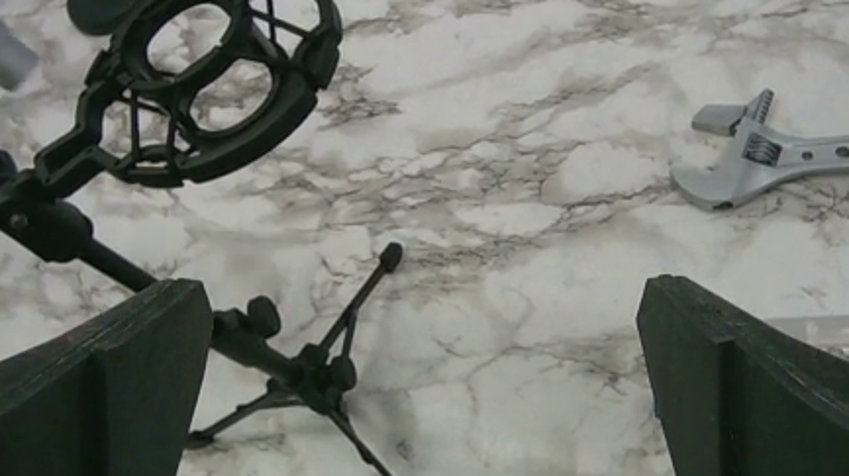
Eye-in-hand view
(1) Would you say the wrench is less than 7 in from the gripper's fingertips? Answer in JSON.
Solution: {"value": false}
